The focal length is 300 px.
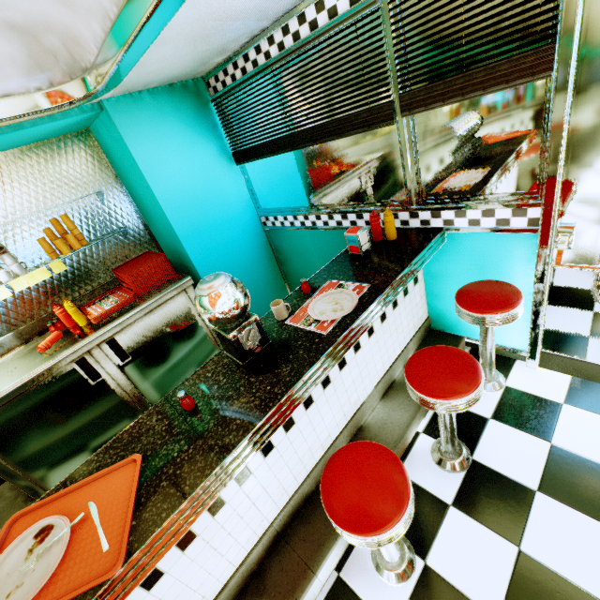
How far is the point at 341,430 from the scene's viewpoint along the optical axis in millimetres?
2035

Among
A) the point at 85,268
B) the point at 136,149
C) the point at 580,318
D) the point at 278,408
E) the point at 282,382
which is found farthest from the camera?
the point at 85,268

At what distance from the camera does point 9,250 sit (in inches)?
107

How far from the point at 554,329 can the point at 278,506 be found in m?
2.13

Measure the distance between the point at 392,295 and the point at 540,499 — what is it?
1.37m

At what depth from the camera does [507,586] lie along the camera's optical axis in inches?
56.2

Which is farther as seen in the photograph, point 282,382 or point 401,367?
point 401,367

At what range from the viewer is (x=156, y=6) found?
128 cm

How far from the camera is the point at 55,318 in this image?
2926 millimetres

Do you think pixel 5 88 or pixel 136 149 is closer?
pixel 5 88

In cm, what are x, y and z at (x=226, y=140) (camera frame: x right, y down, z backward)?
(-78, -170, -319)

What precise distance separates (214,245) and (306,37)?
1.99m

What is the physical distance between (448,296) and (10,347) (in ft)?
13.1

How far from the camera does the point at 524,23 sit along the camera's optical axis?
1.40m

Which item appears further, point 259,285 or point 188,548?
point 259,285

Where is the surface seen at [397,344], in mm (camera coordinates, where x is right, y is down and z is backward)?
(780, 355, -2389)

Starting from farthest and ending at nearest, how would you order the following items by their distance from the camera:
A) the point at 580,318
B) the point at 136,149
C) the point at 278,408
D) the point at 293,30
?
1. the point at 136,149
2. the point at 293,30
3. the point at 580,318
4. the point at 278,408

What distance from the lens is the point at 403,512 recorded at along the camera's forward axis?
3.64 ft

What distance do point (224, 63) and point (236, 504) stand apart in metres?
3.34

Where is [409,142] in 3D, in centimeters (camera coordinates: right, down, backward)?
(73, -106, -202)

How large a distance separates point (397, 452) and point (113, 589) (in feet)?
5.40

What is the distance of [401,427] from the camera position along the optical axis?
2.08 metres

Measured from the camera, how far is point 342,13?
1.82 metres
